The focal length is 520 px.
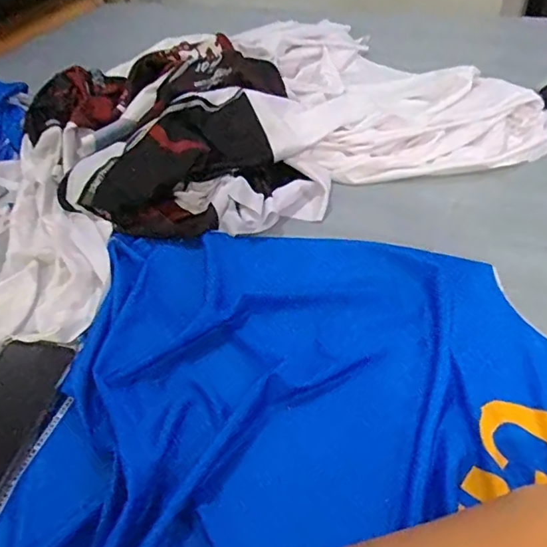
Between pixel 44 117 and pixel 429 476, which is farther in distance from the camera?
pixel 44 117

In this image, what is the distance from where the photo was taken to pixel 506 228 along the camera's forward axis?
55.3cm

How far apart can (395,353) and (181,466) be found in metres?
0.196

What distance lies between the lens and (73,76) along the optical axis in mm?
705

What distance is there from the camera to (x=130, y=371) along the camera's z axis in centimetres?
43.6

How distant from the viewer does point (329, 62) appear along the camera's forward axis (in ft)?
2.737

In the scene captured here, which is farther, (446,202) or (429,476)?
(446,202)

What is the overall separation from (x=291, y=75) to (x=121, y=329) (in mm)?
530

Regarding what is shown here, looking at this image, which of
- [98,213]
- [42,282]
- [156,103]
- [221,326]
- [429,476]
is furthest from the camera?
[156,103]

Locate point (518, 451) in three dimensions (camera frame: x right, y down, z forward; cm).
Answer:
(17.5, 12.7, 37.6)

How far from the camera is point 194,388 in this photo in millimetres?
423

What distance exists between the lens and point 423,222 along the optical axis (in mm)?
568

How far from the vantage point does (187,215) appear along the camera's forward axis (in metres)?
0.604

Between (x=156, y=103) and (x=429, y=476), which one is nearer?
(x=429, y=476)

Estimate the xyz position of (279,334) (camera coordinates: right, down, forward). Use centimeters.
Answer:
(0.5, 5.4, 46.0)

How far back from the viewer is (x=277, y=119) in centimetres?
64.0

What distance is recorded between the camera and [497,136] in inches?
25.32

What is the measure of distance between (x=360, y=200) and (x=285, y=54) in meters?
0.357

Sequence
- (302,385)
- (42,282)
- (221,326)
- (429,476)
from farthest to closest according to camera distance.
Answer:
(42,282)
(221,326)
(302,385)
(429,476)

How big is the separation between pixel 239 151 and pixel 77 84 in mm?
275

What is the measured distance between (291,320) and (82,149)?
1.169 feet

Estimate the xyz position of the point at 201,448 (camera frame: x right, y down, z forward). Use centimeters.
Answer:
(-5.4, 13.0, 38.4)

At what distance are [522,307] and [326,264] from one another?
0.182 m
